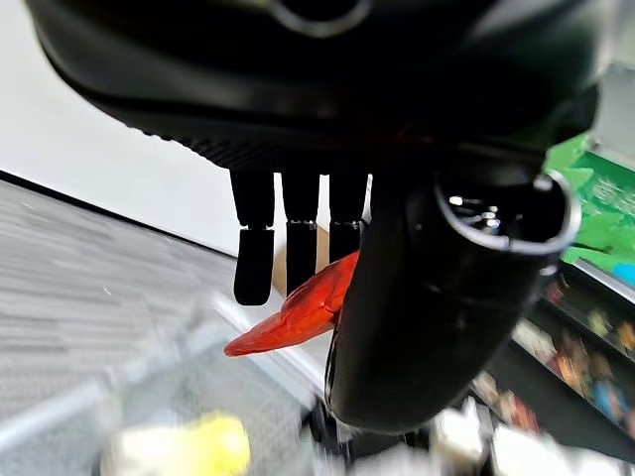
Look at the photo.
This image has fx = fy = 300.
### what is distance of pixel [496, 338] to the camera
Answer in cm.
6.6

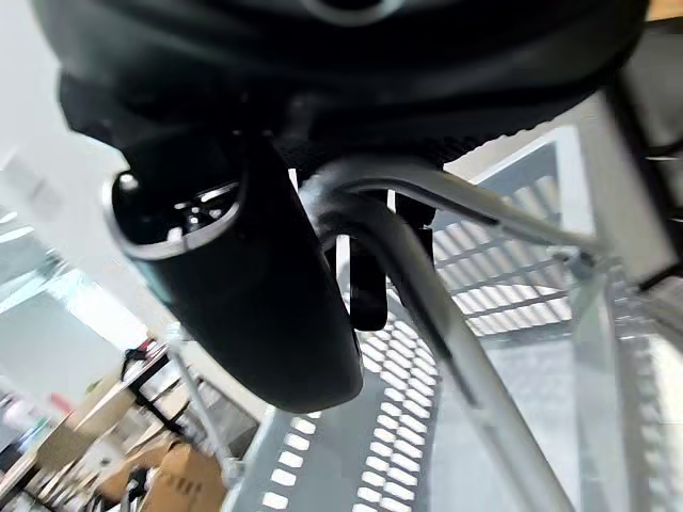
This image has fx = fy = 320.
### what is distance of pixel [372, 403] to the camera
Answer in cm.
35.7

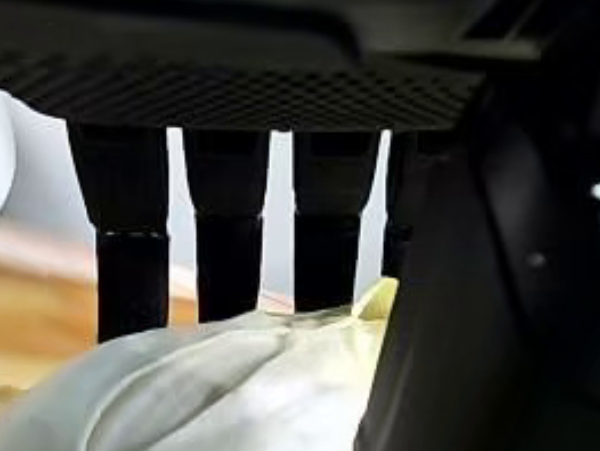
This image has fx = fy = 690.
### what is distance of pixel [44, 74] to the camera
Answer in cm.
7.5

